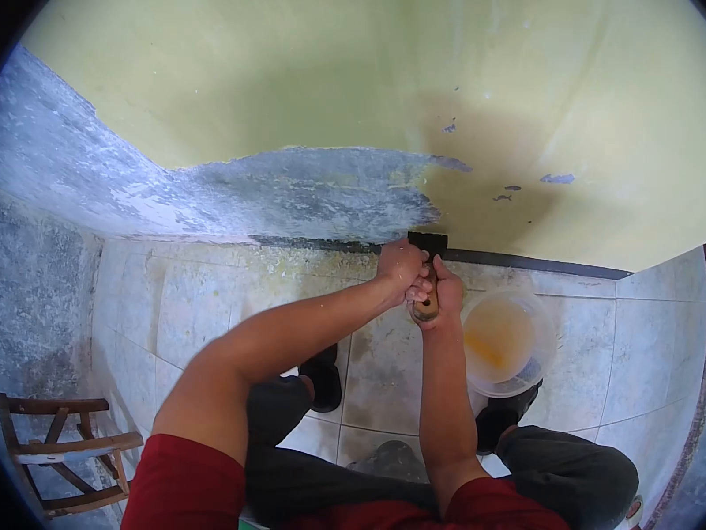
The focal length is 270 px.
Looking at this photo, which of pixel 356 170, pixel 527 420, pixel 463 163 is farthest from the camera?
pixel 527 420

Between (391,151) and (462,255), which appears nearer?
(391,151)

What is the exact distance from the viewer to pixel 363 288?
353 millimetres

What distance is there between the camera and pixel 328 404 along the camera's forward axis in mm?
634

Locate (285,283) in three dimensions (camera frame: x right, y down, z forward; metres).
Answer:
(-0.188, 0.052, 0.742)

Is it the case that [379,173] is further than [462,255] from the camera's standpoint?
No

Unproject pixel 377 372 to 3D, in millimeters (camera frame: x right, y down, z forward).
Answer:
(57, 267, 636)

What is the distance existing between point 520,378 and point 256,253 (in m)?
0.769

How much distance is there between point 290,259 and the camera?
2.481ft

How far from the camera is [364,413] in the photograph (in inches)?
24.40

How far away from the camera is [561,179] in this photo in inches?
9.21

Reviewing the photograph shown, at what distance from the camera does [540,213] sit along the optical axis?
0.324 m

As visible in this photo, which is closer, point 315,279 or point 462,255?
point 462,255

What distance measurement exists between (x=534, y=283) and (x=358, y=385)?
52.0 cm

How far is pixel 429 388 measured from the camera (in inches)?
13.87

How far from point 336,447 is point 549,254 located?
70.9cm

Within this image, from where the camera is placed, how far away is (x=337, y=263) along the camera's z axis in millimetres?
721

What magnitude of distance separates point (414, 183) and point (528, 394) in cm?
54.9

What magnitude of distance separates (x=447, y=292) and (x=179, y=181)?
47.6 cm

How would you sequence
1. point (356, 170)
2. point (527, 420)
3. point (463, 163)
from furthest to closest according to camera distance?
point (527, 420), point (356, 170), point (463, 163)

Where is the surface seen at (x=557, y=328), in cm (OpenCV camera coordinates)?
(53.0, 16.8, 54.3)

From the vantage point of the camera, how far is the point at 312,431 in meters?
0.628

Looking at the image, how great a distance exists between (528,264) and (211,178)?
702 millimetres
